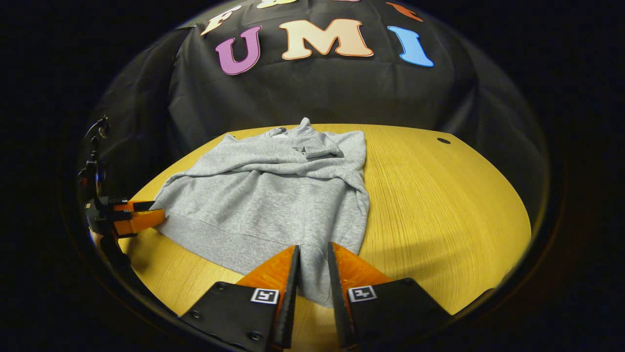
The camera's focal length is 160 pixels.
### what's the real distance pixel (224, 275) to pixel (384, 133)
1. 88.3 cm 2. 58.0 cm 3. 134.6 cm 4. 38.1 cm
2. 58.0 cm

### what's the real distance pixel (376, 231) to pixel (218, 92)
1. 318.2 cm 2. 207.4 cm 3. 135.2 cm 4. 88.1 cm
4. 88.1 cm

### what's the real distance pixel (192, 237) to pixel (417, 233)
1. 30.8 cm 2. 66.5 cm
1. 30.8 cm

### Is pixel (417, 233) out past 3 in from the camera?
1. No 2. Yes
2. Yes

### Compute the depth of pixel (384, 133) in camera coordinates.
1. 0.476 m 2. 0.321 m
1. 0.476 m

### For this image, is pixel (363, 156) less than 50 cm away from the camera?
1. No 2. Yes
2. Yes

